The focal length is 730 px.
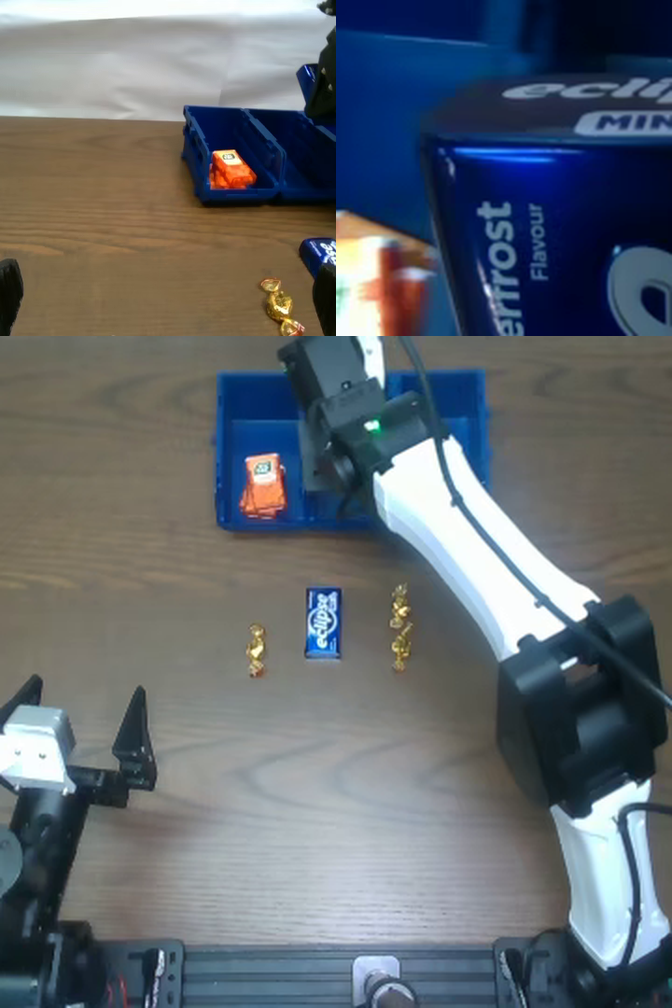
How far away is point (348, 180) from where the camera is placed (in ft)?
0.818

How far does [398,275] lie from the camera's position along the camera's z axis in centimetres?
19.7

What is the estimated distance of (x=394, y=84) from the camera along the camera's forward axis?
255 millimetres

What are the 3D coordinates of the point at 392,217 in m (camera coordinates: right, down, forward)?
(-0.033, 0.016, 0.243)

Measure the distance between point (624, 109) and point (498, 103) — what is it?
0.036 feet

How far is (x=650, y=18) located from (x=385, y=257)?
97 mm

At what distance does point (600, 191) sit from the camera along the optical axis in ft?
0.180

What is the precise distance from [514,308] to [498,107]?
0.66 inches

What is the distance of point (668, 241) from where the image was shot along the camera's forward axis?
0.179 ft

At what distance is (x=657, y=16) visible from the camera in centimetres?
20.7

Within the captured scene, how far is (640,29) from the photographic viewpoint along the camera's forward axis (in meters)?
0.215

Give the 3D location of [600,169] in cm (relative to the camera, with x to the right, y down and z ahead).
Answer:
(0.7, 0.0, 5.4)

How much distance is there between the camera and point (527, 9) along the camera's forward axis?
16.8 centimetres

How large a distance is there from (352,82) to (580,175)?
211mm

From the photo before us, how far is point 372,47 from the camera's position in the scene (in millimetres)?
259

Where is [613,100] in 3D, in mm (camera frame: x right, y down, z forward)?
(9, -6, 62)
